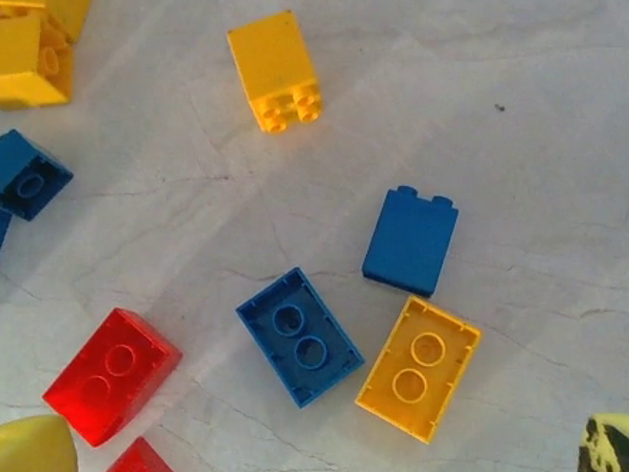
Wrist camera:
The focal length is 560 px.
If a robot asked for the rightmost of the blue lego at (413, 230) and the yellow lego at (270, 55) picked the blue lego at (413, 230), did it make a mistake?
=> no
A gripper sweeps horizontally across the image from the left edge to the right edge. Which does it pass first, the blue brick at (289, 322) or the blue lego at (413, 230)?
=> the blue brick
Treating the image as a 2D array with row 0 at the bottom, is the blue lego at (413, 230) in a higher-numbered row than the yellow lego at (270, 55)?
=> no
